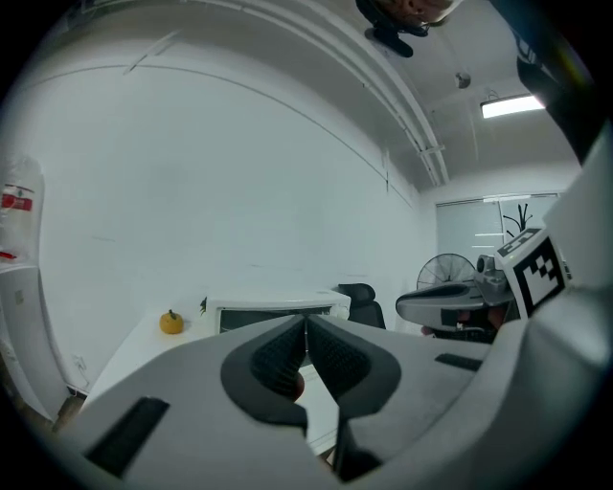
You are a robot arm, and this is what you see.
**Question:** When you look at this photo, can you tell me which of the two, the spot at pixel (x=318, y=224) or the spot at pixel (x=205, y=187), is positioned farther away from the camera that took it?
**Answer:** The spot at pixel (x=318, y=224)

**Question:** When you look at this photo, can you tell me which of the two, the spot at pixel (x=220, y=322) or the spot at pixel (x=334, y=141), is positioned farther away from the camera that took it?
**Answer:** The spot at pixel (x=334, y=141)

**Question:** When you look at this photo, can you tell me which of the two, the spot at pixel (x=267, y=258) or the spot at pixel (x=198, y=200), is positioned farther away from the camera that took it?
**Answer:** The spot at pixel (x=267, y=258)

